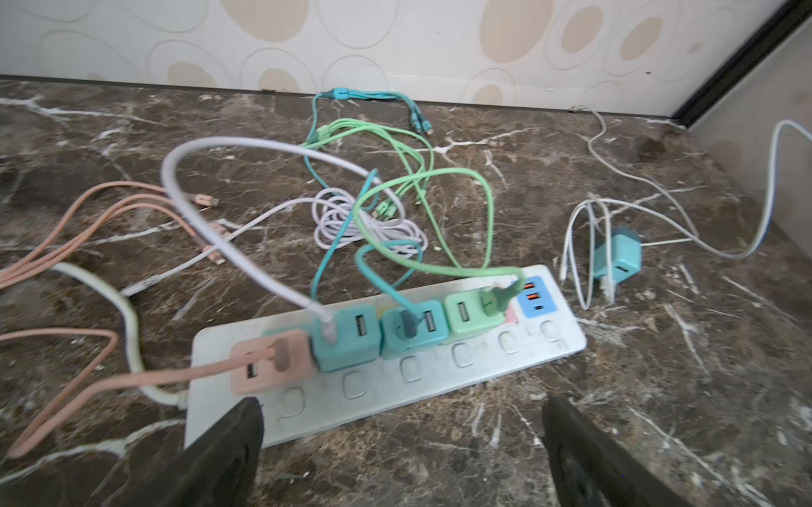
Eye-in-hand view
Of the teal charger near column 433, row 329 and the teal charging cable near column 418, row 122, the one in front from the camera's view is the teal charger.
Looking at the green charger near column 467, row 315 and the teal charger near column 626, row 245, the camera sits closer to the green charger.
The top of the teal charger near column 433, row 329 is 3.2 in above the table.
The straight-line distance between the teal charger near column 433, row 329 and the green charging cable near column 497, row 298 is 1.7 in.
